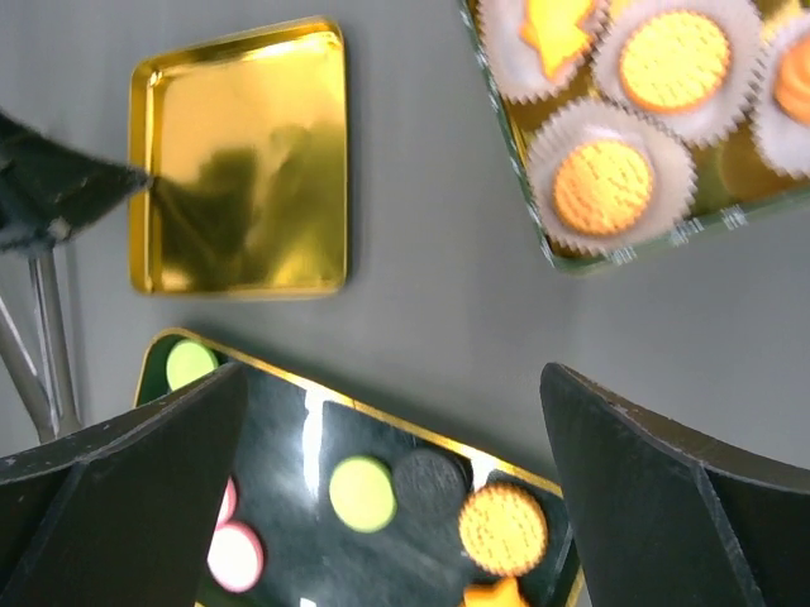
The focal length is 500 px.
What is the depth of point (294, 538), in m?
0.336
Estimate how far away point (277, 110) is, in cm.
33.6
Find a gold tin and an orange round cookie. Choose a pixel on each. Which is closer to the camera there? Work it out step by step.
Gold tin: at (237, 116), depth: about 34.8 cm
Orange round cookie: at (676, 57), depth: about 23.8 cm
Depths: 23.8 < 34.8
Closer to the camera: orange round cookie
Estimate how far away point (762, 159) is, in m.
0.222
